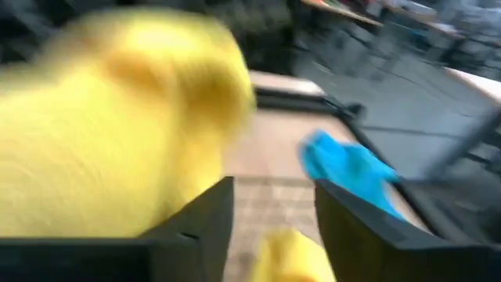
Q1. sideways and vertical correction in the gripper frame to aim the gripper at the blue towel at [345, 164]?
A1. Go 18.0cm right and 16.8cm down.

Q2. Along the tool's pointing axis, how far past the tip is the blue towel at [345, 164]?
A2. The blue towel at [345, 164]: 37.4cm.

